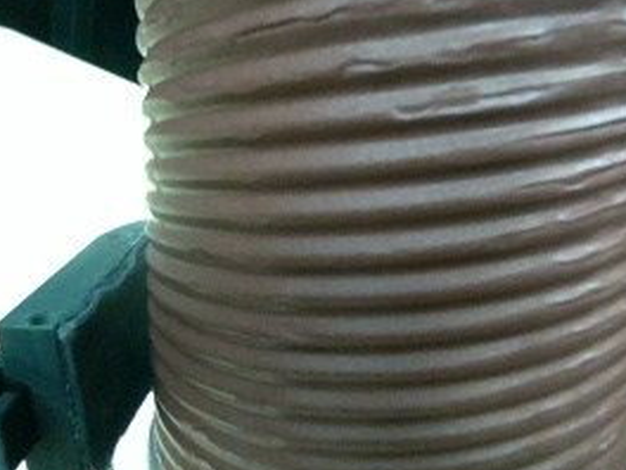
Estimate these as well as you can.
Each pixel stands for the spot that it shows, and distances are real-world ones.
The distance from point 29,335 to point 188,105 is 0.03 m.
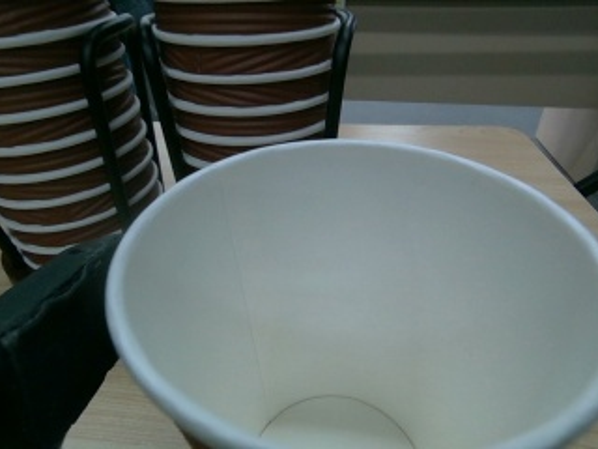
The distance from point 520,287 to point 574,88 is 1.66 m.
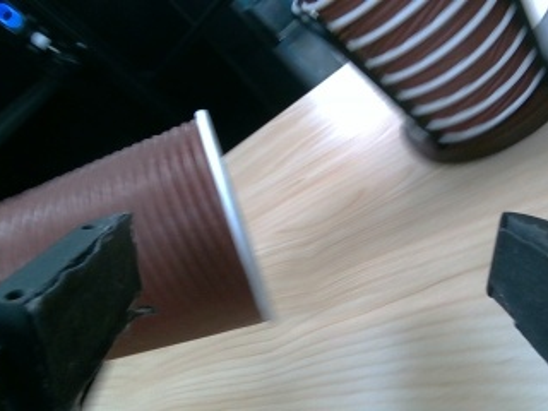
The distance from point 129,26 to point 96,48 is 0.14 m.
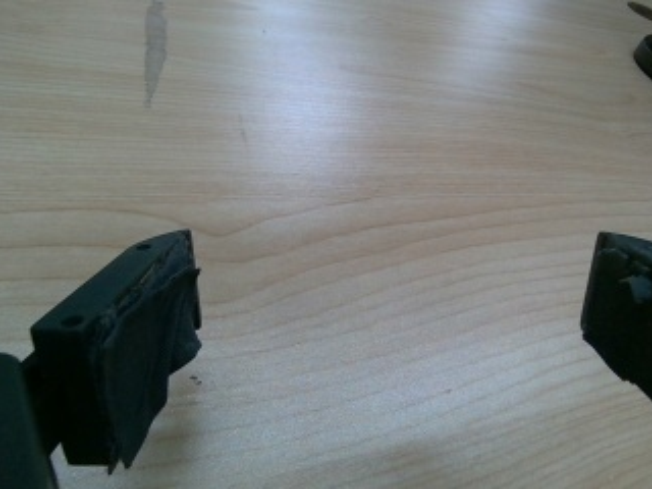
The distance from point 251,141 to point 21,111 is 0.08 m.
